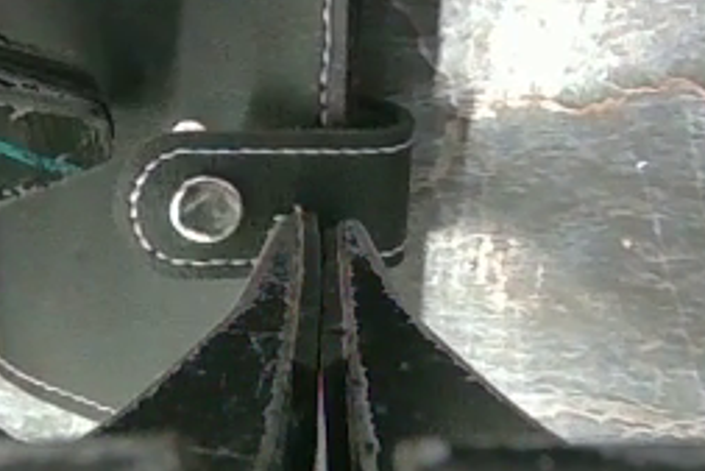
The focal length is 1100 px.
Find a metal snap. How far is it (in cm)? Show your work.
Pixel: (196, 204)
Edges: (168, 210), (243, 210)
Apparent size = 243 - 168 = 75 px
True size ≈ 1.0 cm
Depth = focal length × true size / apparent size = 1100 × 1.0 / 75 = 14.7 cm
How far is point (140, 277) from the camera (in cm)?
18.2
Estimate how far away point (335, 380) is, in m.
0.09
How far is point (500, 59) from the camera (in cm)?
15.9
